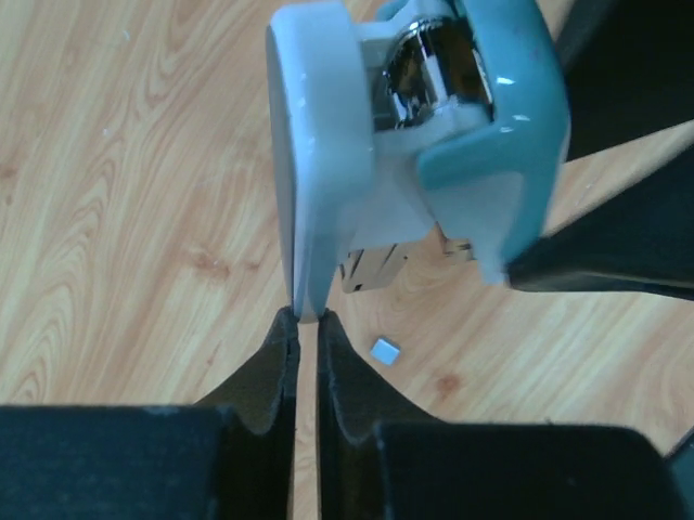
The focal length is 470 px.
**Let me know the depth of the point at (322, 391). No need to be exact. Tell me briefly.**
Depth: 9 cm.

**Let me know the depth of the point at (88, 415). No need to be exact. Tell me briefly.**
Depth: 3 cm.

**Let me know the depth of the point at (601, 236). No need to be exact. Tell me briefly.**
Depth: 8 cm.

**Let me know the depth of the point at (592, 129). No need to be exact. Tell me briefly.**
Depth: 11 cm.

